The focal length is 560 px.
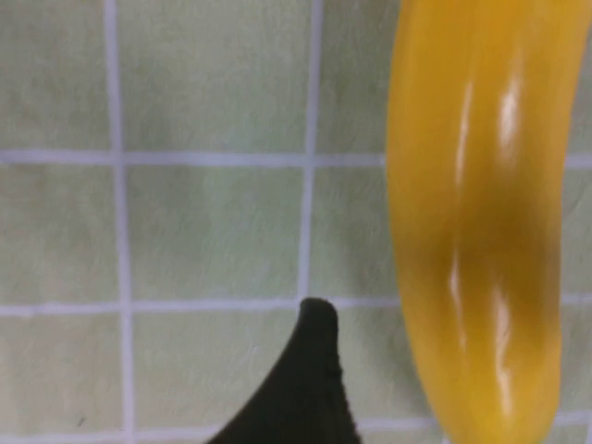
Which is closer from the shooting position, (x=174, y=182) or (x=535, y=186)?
(x=535, y=186)

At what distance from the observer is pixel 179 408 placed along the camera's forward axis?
0.549ft

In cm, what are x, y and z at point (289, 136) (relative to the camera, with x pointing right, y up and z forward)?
(-0.1, 2.6, 14.8)

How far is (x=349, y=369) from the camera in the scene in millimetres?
170

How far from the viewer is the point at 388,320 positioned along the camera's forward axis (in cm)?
16.6

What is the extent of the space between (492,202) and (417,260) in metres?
0.02

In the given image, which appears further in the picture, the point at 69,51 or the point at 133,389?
the point at 133,389

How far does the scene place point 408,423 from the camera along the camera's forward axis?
0.18 meters

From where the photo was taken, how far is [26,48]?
0.448 feet

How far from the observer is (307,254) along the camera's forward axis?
0.16m

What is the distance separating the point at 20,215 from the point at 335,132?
8.5cm

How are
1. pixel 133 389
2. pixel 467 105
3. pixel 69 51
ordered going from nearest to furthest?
pixel 467 105 < pixel 69 51 < pixel 133 389

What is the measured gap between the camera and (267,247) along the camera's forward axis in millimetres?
156

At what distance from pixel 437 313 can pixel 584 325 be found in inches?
2.97

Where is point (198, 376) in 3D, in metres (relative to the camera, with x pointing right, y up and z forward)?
(-0.028, -0.042, 0.165)

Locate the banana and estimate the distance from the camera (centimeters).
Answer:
(476, 231), 12.1 centimeters

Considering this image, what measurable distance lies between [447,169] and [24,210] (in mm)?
106

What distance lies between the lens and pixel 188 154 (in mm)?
147
